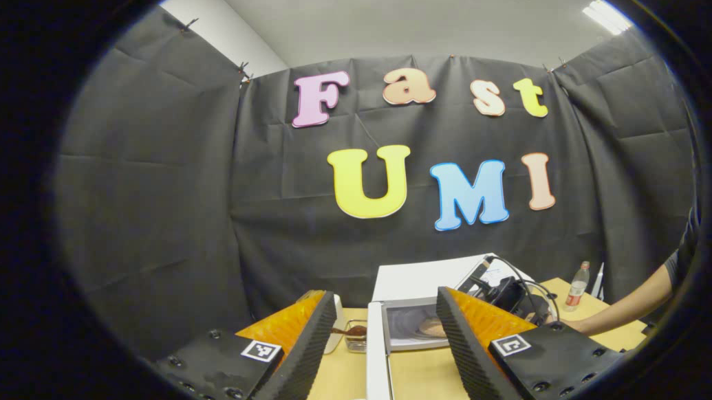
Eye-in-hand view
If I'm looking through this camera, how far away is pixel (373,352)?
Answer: 11.3 inches
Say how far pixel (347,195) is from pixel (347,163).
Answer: 5.9 inches
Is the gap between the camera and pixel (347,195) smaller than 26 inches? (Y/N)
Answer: N
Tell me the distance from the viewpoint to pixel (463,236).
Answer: 32.1 inches
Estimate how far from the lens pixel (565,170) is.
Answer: 28.1 inches
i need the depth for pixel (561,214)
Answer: 28.4 inches
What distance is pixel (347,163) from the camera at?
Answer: 34.8 inches
